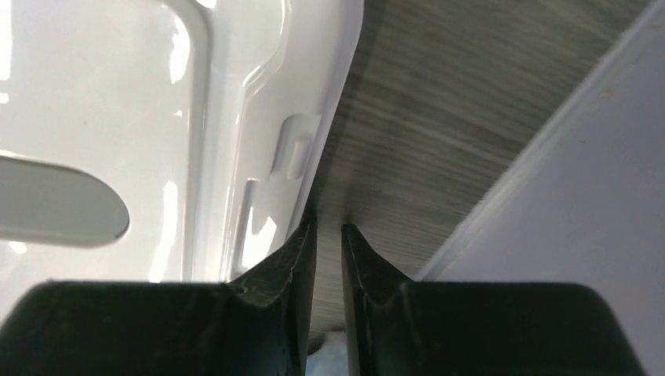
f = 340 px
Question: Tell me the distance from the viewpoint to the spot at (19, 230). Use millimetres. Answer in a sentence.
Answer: Relative to the camera, the spot at (19, 230) sits at a depth of 134 mm.

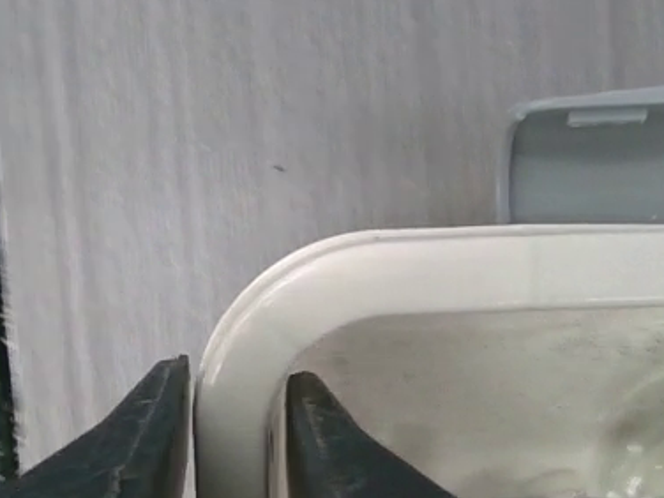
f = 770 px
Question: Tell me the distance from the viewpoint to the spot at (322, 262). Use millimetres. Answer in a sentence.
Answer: Relative to the camera, the spot at (322, 262) sits at a depth of 125 mm.

